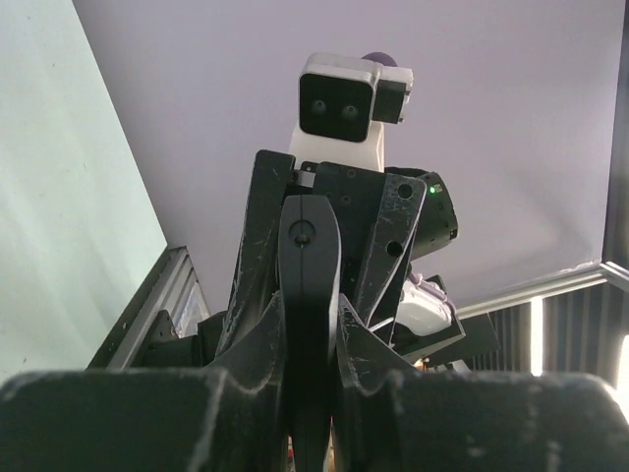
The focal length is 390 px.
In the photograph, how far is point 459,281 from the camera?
0.89 m

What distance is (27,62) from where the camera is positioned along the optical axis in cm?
39.7

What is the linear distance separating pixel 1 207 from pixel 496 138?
0.78m

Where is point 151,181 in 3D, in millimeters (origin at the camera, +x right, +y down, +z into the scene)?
(-307, -107, 707)

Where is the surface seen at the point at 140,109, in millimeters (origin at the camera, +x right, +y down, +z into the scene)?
(-307, -224, 659)

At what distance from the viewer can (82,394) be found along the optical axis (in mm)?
31

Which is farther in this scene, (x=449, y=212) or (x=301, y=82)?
(x=449, y=212)

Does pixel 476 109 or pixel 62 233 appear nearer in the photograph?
pixel 62 233

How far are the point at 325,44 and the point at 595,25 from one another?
0.50 m

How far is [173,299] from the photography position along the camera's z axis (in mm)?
633

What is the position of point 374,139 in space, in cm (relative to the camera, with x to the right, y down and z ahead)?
(3.4, -6.0, 22.9)

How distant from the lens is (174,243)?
0.76 meters

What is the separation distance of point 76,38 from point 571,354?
3.30 meters

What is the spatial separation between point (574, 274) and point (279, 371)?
3.432ft

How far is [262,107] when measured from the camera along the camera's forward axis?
0.68 m

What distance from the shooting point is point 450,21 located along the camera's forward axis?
2.186 feet

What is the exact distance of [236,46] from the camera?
2.103 ft

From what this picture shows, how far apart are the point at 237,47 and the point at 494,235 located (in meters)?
0.65

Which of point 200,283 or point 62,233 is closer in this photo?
point 62,233

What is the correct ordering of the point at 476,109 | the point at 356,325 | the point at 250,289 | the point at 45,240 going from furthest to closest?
the point at 476,109 → the point at 45,240 → the point at 250,289 → the point at 356,325

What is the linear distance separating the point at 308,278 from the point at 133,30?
2.284 feet

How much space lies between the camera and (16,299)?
30.8 cm

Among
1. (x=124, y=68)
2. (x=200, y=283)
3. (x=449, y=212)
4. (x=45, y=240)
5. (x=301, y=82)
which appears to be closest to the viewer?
(x=301, y=82)
